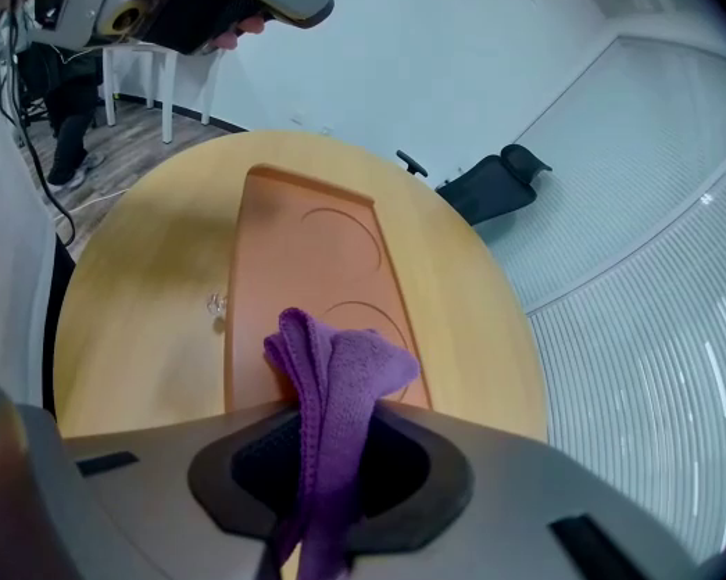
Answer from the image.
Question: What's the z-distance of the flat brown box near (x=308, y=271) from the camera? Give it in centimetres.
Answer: 15.5 centimetres

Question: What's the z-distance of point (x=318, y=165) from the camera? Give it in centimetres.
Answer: 38.2 centimetres

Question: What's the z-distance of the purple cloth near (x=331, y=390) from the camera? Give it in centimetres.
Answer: 7.9 centimetres

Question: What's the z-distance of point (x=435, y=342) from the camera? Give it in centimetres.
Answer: 30.7 centimetres

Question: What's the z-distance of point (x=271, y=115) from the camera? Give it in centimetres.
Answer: 140.1 centimetres

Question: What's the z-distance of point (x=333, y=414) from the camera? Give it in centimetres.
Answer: 7.4 centimetres

